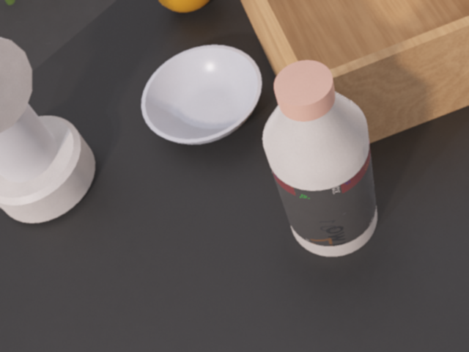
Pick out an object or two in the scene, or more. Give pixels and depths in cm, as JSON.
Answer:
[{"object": "bowl", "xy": [201, 94], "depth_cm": 53.0}]

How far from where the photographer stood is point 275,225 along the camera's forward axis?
453 mm

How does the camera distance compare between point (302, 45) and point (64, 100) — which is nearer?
point (302, 45)

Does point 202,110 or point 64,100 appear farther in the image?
point 64,100

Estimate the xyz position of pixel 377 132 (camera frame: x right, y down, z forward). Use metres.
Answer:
(0.101, -0.031, 0.464)

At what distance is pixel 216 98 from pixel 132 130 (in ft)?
0.243

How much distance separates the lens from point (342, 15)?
1.780ft

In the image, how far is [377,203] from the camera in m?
0.444

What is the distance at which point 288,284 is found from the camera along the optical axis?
0.428m

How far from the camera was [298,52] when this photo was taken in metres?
0.532

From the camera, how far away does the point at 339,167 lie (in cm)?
34.8

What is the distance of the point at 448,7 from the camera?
1.706ft

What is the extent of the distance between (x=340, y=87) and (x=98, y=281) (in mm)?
215

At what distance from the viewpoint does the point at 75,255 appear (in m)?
0.479

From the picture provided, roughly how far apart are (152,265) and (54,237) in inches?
3.42

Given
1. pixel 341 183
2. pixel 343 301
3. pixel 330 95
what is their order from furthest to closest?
pixel 343 301 → pixel 341 183 → pixel 330 95

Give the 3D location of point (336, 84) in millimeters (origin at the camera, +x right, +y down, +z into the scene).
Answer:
(65, -58, 411)

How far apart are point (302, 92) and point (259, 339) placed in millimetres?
169
